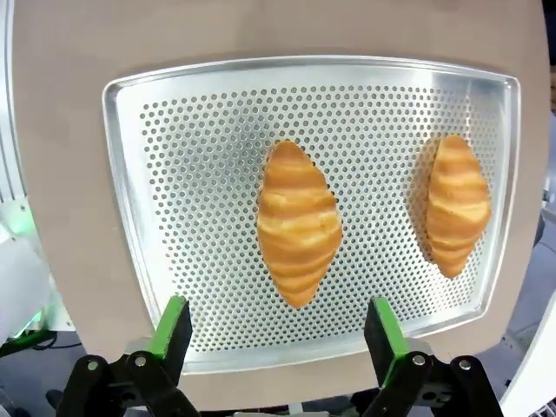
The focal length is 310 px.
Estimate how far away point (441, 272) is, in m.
0.293
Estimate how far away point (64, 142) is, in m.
0.230
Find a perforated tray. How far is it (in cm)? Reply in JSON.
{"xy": [194, 129], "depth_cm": 24.1}
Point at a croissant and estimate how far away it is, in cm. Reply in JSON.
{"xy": [298, 219], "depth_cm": 23.0}
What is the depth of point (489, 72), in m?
0.239
